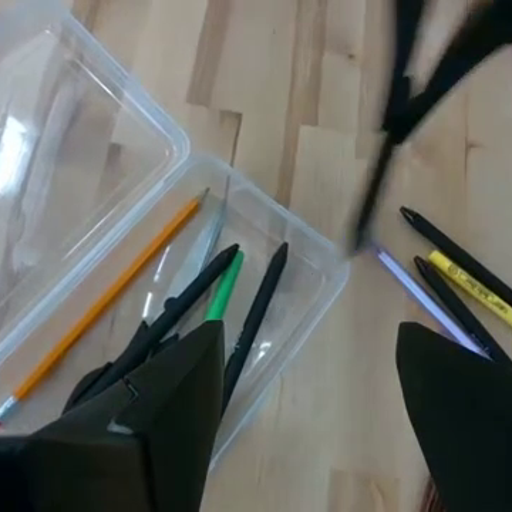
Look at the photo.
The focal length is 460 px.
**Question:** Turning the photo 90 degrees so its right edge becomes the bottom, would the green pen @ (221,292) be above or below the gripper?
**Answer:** above

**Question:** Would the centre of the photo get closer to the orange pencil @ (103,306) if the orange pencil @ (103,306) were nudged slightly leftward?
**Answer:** no

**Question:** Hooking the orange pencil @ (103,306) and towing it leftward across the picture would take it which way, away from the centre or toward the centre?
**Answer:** away from the centre

